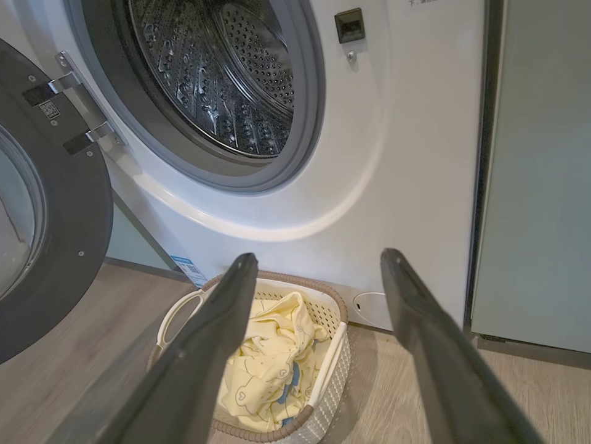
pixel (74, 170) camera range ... 42.9 cm
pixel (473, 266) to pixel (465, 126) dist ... 18.1 cm
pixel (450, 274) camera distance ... 33.4 cm
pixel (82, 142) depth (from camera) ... 43.0 cm
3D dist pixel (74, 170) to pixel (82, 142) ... 4.1 cm
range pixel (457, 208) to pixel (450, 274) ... 10.2 cm
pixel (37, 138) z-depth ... 39.1 cm
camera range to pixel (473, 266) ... 32.5 cm
